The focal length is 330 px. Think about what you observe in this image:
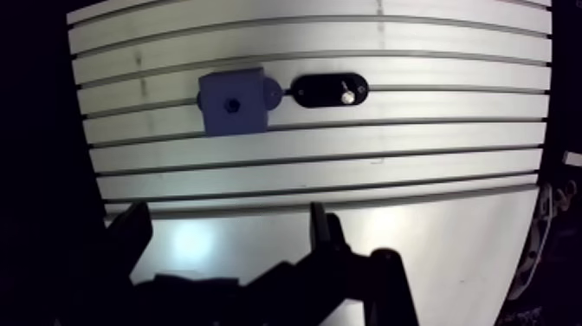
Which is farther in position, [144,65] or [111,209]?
[111,209]

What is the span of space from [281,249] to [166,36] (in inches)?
14.69

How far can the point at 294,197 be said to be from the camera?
20.06 inches

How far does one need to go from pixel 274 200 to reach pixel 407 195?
212mm

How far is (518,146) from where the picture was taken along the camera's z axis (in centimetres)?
48.3

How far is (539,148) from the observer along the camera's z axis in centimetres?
47.8

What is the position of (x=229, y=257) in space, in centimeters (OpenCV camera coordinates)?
(-9.6, 14.1, 53.5)

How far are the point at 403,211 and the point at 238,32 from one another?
14.51 inches

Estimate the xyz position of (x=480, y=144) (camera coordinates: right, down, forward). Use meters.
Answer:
(0.315, -0.045, 0.476)

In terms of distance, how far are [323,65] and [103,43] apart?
329mm

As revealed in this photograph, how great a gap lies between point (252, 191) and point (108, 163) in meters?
0.243

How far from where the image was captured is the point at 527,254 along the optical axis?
54.1 cm

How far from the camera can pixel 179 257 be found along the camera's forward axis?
0.537 meters

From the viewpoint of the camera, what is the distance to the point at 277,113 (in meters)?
0.461

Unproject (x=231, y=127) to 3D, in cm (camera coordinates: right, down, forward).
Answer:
(-6.7, -5.4, 39.5)

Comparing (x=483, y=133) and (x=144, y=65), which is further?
(x=483, y=133)

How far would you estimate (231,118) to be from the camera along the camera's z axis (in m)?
0.391

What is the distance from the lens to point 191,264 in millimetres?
542

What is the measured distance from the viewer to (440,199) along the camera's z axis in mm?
503

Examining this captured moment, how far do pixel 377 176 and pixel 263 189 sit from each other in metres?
0.174

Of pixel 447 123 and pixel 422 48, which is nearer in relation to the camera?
pixel 422 48
